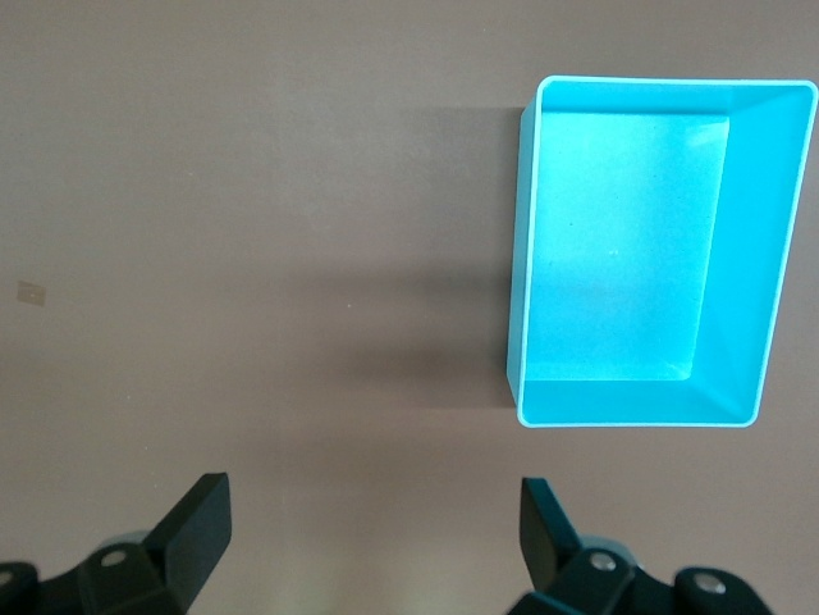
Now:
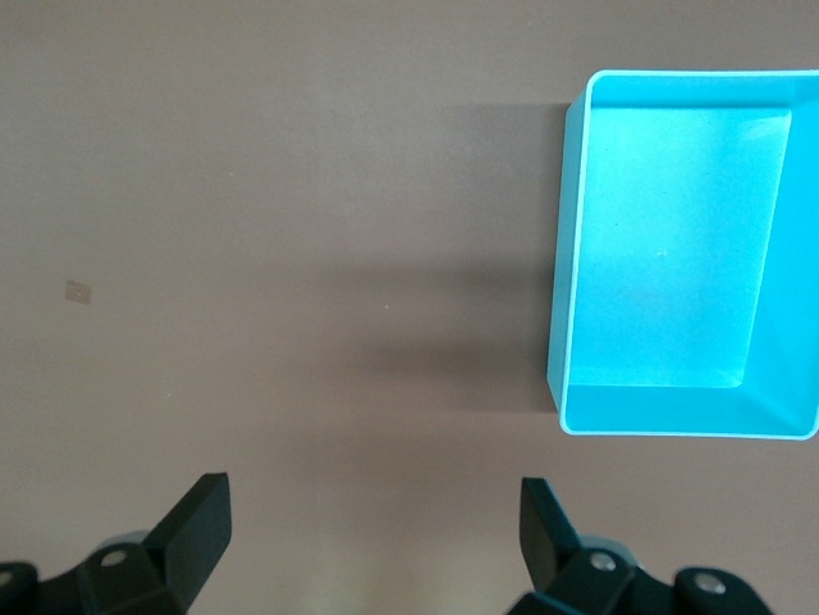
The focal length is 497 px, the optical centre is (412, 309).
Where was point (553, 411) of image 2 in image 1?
[512, 406]
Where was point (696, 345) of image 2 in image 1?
[647, 340]
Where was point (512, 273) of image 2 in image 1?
[471, 272]
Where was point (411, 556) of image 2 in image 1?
[376, 554]
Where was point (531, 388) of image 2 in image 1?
[491, 385]
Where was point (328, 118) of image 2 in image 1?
[288, 119]
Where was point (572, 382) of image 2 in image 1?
[529, 378]
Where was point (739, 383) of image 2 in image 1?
[687, 376]
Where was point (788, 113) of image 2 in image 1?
[727, 120]
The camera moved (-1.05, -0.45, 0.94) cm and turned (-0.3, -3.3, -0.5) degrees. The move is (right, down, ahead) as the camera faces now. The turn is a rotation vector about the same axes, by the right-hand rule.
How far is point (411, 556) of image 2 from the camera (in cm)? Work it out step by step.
Same point in image 1: (376, 554)
Lens distortion: small
Corrected for the turn = (376, 554) rotated by (0.3, 3.3, 0.5) degrees = (403, 550)
Shift in x = 403 - 411 = -8 px, too small to triangulate
Depth ≈ 62.7 cm
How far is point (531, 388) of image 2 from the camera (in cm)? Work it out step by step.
Same point in image 1: (491, 385)
Lens distortion: small
Corrected for the turn = (491, 385) rotated by (0.3, 3.3, 0.5) degrees = (520, 384)
Shift in x = 520 - 531 = -11 px
Pixels from centre = 520 - 412 = 108 px
Depth = (focal length * move right - pixels from centre * move ahead) / shift = (497 * (-1.05) - 108 * 0.94) / (-11) = (-521.85 - 101.52) / (-11) = -623.37 / (-11) = 56.7 cm
